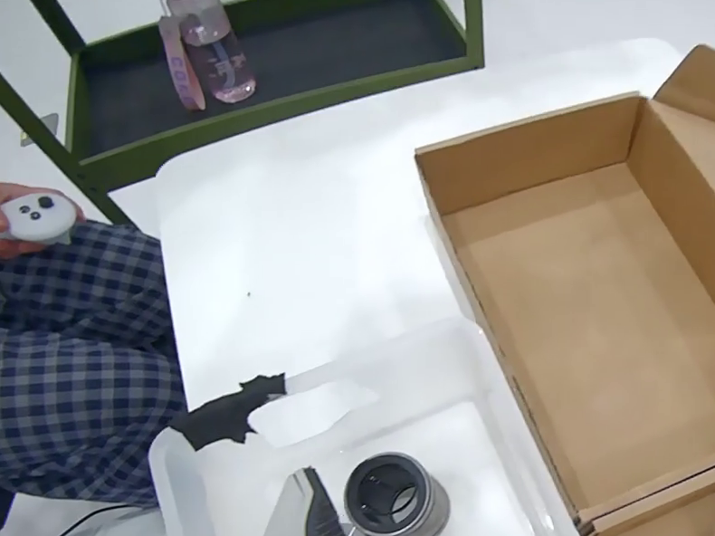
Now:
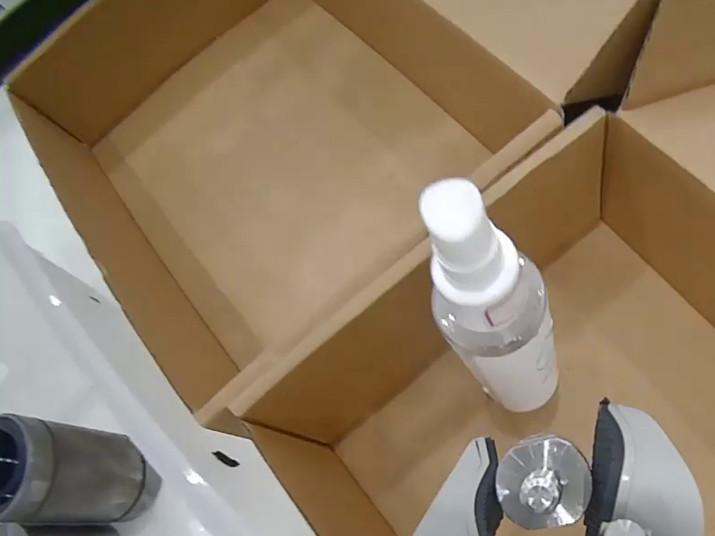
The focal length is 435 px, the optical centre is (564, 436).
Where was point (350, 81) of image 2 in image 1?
[661, 269]
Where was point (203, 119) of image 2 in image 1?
[541, 243]
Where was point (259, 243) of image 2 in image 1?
[570, 364]
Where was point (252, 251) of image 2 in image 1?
[564, 368]
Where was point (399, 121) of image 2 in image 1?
[692, 317]
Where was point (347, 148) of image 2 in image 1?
[650, 320]
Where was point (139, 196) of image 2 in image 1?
[477, 280]
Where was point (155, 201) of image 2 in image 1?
[490, 291]
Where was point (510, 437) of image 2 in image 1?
out of view
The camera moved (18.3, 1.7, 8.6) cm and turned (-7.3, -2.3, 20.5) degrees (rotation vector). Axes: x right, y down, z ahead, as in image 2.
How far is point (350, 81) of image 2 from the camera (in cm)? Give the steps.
Match in image 1: (661, 269)
Lens distortion: too large to triangulate
Depth ≈ 28.5 cm
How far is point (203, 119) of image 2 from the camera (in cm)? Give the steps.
Match in image 1: (541, 243)
Lens distortion: too large to triangulate
Depth ≈ 28.9 cm
